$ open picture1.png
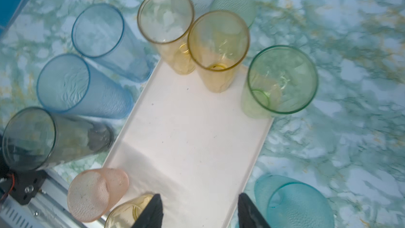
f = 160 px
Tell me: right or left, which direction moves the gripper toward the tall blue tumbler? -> Left
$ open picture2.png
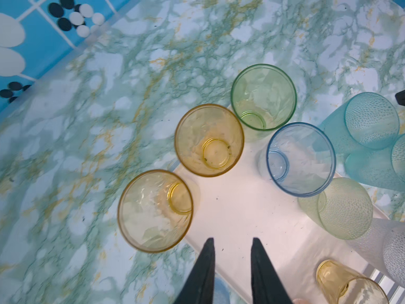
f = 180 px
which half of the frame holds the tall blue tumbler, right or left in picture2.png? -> Right
